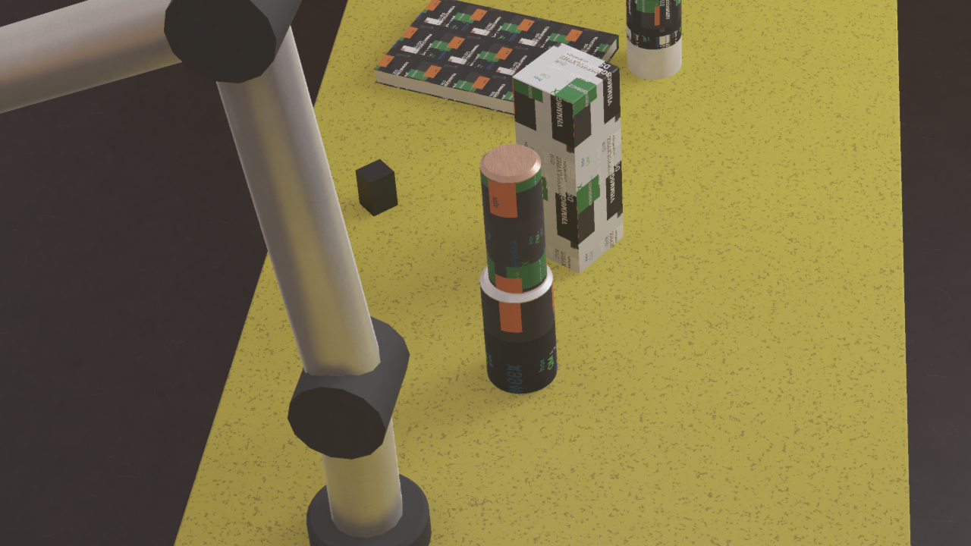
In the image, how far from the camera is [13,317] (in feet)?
10.896

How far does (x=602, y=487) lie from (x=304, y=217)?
0.445 meters

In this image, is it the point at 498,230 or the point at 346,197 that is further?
the point at 346,197

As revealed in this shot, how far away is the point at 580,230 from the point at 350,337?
0.458 m

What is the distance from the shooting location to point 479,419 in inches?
77.10

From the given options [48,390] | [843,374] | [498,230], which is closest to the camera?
[498,230]

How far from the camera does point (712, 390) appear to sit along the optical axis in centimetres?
196.8

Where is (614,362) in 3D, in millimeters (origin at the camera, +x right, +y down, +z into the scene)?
(122, 84, 2006)

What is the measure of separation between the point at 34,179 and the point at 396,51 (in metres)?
1.377

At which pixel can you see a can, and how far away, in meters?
[513, 218], 1.840 meters

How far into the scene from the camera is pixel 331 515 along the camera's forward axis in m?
1.821

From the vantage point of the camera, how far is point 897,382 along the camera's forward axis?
1.962 m

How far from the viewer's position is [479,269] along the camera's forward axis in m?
2.118

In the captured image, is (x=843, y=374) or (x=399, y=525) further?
(x=843, y=374)

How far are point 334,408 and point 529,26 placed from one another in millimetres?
825

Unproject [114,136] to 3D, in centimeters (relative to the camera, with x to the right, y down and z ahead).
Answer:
(-63.9, -23.5, 366.5)

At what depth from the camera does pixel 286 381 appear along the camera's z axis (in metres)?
2.013

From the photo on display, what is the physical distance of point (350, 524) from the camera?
1.801m
